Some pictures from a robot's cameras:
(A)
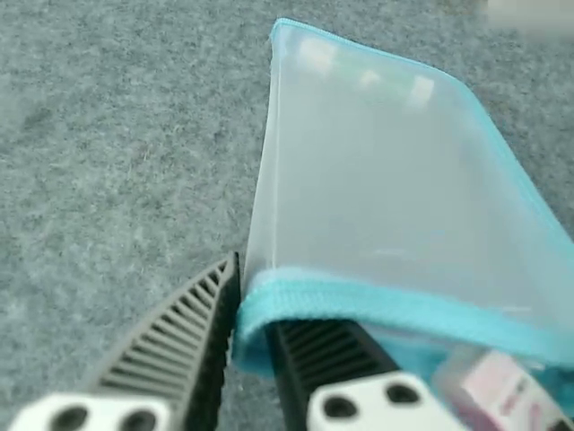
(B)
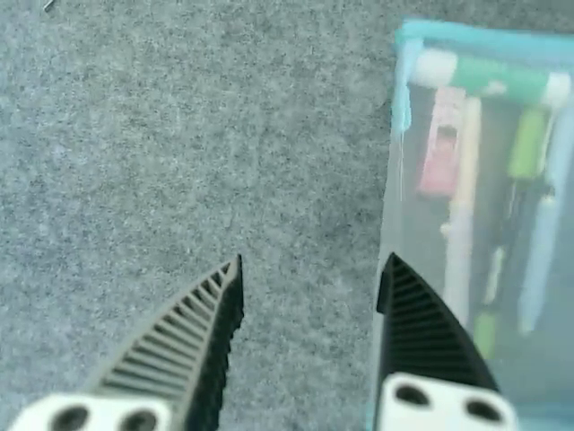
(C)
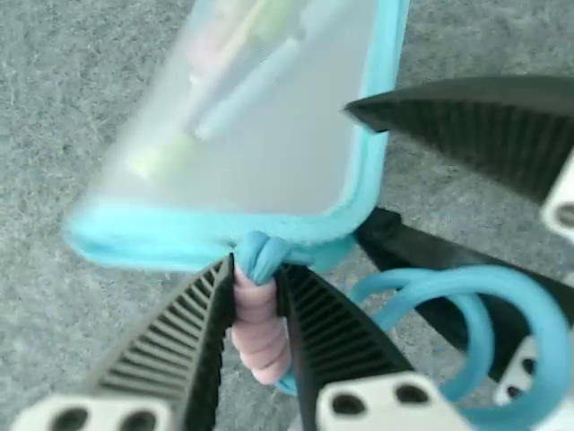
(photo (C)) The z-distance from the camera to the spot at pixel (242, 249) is 0.12 metres.
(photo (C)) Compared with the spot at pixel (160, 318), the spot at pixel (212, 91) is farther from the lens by 0.14 metres.
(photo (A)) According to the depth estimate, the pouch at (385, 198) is 0.19 metres from the camera.
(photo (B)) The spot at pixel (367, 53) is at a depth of 0.20 metres.
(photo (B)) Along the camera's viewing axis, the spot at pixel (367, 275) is 0.20 metres out.
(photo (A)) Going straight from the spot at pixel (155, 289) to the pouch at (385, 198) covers 0.11 metres.
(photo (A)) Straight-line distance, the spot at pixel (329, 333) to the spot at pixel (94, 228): 0.12 metres.
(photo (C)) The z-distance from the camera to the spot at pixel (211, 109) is 0.24 metres.
